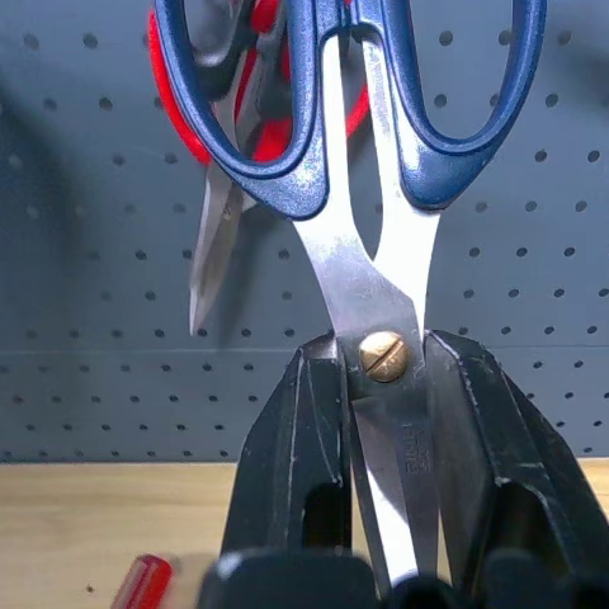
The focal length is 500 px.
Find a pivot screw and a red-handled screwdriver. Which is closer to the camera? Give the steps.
Pivot screw: pixel (382, 358), depth ≈ 9.8 cm
Red-handled screwdriver: pixel (141, 581), depth ≈ 25.5 cm
Compare the depths: 9.8 < 25.5
Closer: pivot screw
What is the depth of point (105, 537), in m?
0.288
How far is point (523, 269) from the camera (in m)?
0.281
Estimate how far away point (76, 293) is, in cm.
28.9
